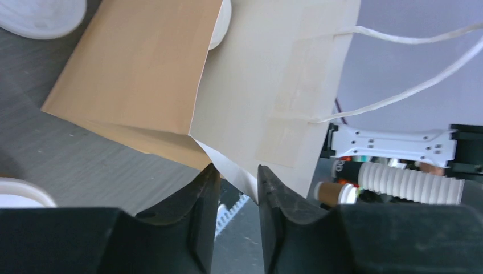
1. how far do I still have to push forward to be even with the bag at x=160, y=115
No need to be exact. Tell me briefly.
4 cm.
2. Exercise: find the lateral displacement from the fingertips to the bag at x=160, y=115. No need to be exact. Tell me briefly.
5 cm to the left, approximately.
